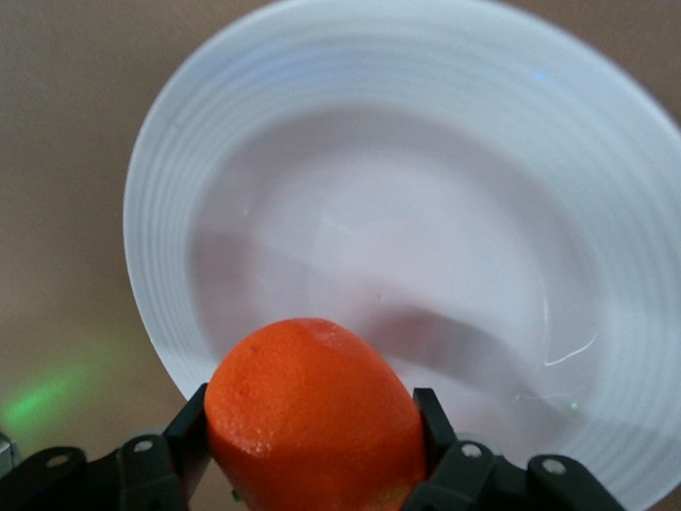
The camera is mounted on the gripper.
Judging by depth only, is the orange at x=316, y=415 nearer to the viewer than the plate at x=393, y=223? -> Yes
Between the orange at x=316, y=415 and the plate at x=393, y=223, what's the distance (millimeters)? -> Approximately 73 millimeters
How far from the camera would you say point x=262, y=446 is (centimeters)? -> Approximately 11.2 centimeters
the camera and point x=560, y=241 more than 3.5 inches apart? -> Yes
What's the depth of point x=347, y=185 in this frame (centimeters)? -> Approximately 15.2 centimeters
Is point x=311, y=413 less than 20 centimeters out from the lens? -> Yes
